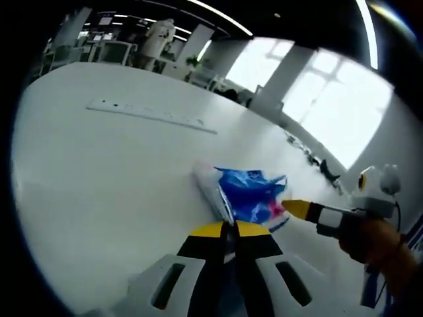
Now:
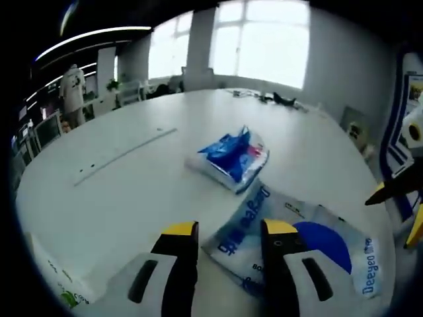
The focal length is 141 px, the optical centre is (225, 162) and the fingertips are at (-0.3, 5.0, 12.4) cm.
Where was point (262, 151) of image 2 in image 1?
[282, 214]
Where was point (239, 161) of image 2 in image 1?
[253, 207]
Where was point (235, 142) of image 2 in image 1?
[261, 183]
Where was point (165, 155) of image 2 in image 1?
[184, 148]
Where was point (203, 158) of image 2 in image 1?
[214, 176]
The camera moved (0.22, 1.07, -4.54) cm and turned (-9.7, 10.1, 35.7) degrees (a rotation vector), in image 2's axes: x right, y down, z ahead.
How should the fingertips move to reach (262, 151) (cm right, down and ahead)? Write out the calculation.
Same point in image 1: (282, 214)
Lens distortion: too large to triangulate
Depth ≈ 27.4 cm
Right of the camera ≈ 7.4 cm
Down from the camera ≈ -2.3 cm
Offset = (right, down, depth) - fingertips = (7.4, -2.3, 27.4) - (-0.3, 5.0, 12.4) = (7.7, -7.3, 15.0) cm
Is that point where the fingertips would close? no
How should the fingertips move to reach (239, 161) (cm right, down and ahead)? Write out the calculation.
Same point in image 1: (253, 207)
Lens distortion: small
Corrected for the turn = (253, 207) rotated by (9.7, -10.1, -35.7) degrees = (241, 166)
Parallax in y = 166 - 161 = 5 px, too small to triangulate
Depth ≈ 23.1 cm
Right of the camera = (x - centre x) · depth / focal length = (239 - 225) · 23.1 / 141 = 2.3 cm
Down from the camera = (y - centre y) · depth / focal length = (161 - 162) · 23.1 / 141 = -0.2 cm
Offset = (right, down, depth) - fingertips = (2.3, -0.2, 23.1) - (-0.3, 5.0, 12.4) = (2.6, -5.2, 10.7) cm
Is that point where the fingertips would close? no
